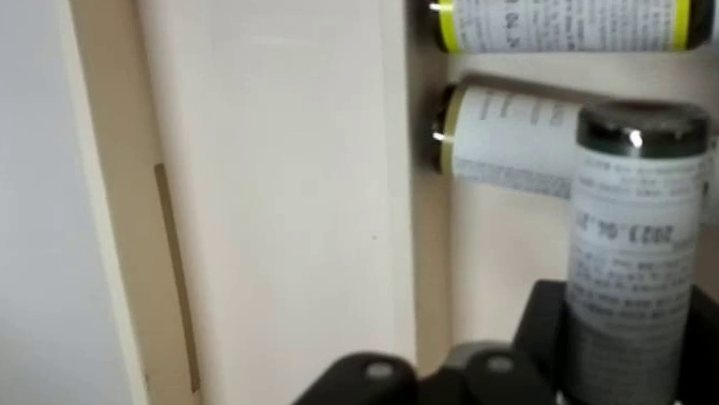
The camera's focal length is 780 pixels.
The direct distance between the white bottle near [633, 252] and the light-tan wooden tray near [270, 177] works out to 5 in.
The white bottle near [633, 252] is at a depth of 5 in.
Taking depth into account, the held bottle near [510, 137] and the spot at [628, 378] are 3 in apart.
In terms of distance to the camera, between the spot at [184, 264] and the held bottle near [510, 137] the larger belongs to the spot at [184, 264].
